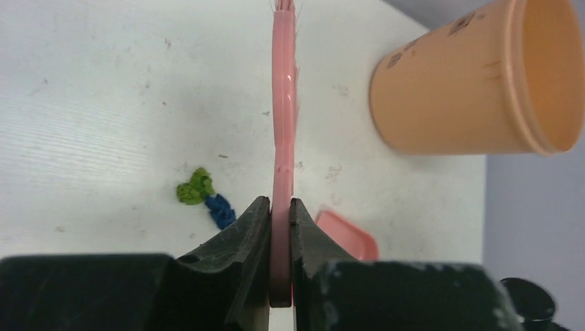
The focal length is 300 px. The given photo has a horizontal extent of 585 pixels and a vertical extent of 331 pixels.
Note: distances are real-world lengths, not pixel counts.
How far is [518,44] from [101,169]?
0.49 meters

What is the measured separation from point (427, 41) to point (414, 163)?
0.825 feet

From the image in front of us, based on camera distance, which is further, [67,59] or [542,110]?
[542,110]

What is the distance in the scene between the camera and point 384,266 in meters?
0.03

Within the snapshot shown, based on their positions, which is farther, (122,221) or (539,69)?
(539,69)

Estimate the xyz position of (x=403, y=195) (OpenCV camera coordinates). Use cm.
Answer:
(22.7, 5.3, 59.7)

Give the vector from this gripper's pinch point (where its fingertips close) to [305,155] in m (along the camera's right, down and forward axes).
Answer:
(0.029, -0.039, 0.325)

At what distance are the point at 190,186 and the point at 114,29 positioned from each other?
0.656 feet

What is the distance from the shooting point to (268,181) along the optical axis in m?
0.44

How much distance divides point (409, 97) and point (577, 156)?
508 millimetres

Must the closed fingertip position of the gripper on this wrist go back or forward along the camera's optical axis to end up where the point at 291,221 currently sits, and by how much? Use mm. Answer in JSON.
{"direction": "back", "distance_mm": 37}

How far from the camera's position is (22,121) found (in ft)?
0.97

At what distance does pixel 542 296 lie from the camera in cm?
33.3

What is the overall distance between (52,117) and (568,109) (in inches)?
27.24

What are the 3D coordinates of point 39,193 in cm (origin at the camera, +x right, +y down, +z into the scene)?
(-25.6, 2.5, 30.0)

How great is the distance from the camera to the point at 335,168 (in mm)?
506

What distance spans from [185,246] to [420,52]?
1.439 ft

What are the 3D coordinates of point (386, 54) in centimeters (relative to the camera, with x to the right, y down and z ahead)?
(18.7, -22.3, 58.0)

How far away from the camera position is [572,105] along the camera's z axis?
1.485 ft

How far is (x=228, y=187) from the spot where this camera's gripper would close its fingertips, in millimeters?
268

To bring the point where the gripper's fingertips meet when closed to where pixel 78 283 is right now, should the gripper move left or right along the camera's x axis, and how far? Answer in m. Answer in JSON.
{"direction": "left", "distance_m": 0.018}

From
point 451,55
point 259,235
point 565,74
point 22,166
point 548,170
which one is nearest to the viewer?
point 259,235

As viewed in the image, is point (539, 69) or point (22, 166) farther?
point (539, 69)

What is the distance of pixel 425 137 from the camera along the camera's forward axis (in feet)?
1.59

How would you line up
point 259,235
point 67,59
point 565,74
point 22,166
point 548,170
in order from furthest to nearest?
point 548,170
point 565,74
point 67,59
point 22,166
point 259,235

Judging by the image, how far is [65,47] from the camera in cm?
31.4

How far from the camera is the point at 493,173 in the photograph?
795 millimetres
